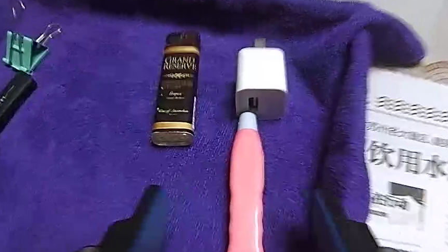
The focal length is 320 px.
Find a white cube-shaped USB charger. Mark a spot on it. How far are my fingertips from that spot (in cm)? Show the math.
Where the fingertips would meet: at (241, 200), depth ≈ 12.9 cm
White cube-shaped USB charger: at (260, 82), depth ≈ 15.8 cm
Ahead = object depth − fingertip depth = 15.8 − 12.9 = 2.9 cm
Right of the fingertips ≈ 1.0 cm
Down from the fingertips ≈ -5.1 cm
Straight-line distance = √(ahead² + right² + down²) = √(2.9² + 1.0² + (-5.1)²) = 6.0 cm
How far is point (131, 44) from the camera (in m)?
0.215
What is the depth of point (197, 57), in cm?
19.5
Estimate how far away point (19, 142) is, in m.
0.173
